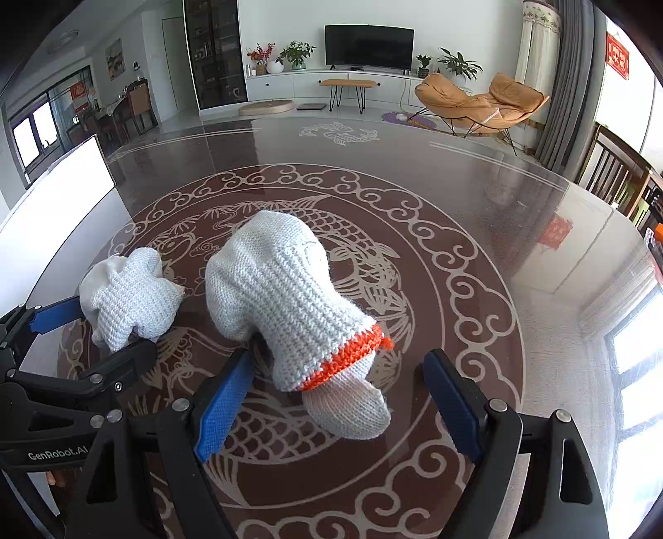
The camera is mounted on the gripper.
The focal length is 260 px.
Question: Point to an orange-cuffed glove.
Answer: (286, 290)

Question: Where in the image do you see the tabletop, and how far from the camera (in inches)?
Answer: (477, 191), 8.3 inches

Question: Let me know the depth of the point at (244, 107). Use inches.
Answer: 81.7 inches

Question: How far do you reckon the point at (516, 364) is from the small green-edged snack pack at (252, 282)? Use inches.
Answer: I don't see any small green-edged snack pack in this image.

